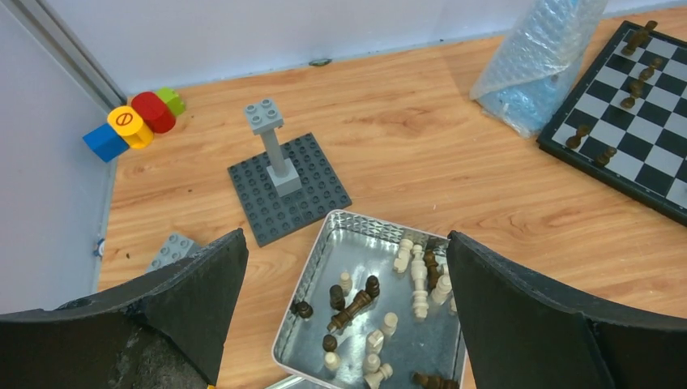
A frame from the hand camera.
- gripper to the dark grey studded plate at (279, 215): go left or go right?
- Left!
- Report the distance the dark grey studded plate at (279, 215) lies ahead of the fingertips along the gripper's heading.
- 18.0 cm in the pointing direction.
